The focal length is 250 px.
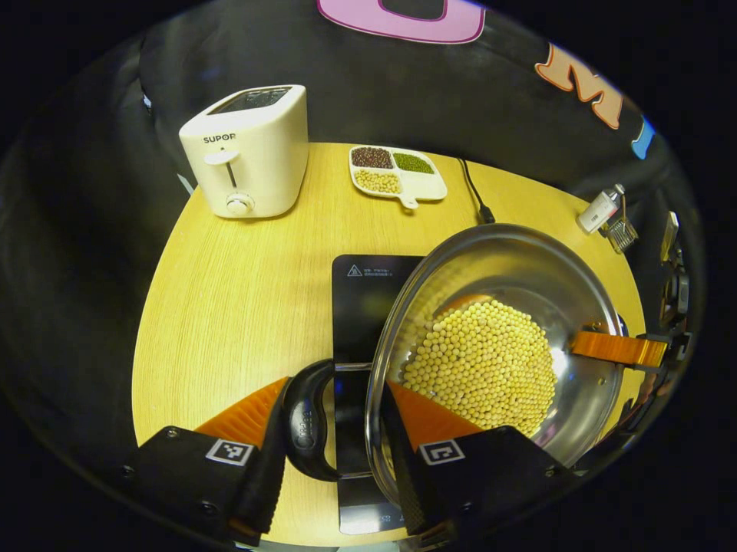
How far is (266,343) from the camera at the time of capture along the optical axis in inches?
8.65

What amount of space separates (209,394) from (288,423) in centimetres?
15.4

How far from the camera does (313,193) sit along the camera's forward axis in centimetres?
33.4

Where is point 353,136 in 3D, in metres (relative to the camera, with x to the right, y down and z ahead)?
(-0.020, -0.315, 0.413)

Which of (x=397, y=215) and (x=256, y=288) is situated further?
(x=397, y=215)

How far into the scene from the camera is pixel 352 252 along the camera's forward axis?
11.49 inches

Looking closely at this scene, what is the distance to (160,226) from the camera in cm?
46.5

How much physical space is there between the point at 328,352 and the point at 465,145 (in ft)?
1.672

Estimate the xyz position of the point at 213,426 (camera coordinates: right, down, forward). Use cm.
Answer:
(-6.4, 7.4, 7.0)

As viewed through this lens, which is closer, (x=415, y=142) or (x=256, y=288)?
(x=256, y=288)

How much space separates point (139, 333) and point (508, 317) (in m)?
0.415

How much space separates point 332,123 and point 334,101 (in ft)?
0.176

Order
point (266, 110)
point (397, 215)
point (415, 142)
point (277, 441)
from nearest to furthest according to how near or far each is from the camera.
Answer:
point (277, 441) → point (266, 110) → point (397, 215) → point (415, 142)

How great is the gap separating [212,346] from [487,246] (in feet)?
0.902

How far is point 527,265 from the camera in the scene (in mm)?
198

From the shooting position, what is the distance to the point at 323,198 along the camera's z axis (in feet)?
1.085

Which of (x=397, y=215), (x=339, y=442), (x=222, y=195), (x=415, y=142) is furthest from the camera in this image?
(x=415, y=142)

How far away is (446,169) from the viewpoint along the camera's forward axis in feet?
1.402

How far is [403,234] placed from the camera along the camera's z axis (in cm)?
31.8

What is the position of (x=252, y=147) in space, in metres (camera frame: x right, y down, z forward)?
(-0.112, -0.150, 0.196)

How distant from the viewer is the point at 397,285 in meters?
0.227

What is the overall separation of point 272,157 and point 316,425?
0.267 meters

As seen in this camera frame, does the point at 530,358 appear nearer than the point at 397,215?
Yes
